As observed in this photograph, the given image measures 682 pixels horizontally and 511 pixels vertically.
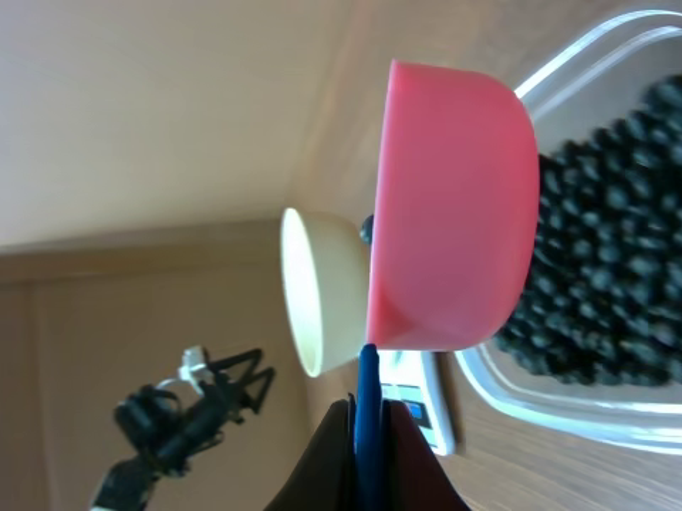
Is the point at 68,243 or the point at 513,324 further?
the point at 68,243

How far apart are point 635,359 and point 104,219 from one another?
109.9 centimetres

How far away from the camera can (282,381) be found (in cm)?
117.9

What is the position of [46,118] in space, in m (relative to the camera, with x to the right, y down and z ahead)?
(-0.403, -0.188, 0.654)

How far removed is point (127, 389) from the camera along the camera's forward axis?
1.122 meters

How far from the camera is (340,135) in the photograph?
24.48 inches

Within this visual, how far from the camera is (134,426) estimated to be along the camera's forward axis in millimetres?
685

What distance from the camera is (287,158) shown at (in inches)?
35.26

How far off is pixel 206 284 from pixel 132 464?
22.76 inches

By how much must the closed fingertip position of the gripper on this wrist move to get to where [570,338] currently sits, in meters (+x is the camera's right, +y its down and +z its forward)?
(0.080, -0.004, 0.071)

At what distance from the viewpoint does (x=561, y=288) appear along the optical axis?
0.171m

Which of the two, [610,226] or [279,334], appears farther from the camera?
[279,334]

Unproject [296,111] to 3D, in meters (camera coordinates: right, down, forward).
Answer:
(-0.068, -0.227, 0.728)

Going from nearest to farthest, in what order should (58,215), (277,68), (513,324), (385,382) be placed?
1. (513,324)
2. (385,382)
3. (277,68)
4. (58,215)

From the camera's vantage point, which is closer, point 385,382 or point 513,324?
point 513,324

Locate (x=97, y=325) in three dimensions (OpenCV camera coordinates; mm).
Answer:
(-577, 167, 1130)

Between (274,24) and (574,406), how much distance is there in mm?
521

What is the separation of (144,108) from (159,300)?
2.013ft

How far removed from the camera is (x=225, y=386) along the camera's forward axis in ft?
2.265

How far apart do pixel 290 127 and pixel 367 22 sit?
32.4 centimetres

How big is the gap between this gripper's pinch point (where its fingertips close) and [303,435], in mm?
1154

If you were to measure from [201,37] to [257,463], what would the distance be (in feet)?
3.155

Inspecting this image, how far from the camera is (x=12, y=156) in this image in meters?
0.736

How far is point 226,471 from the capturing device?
43.83 inches

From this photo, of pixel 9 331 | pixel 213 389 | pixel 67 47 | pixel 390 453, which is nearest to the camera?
pixel 390 453

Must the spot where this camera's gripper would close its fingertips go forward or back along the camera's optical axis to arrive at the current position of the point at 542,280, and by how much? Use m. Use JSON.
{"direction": "forward", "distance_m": 0.085}

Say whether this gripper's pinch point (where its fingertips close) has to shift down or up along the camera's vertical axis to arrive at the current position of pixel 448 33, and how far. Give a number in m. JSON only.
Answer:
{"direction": "up", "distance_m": 0.196}
